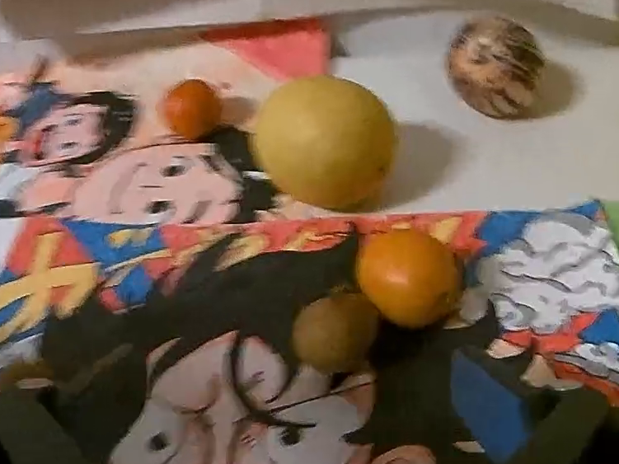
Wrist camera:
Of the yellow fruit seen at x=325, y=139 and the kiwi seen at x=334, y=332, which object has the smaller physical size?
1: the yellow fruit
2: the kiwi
2

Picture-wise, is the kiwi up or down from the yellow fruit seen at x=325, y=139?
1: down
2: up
1

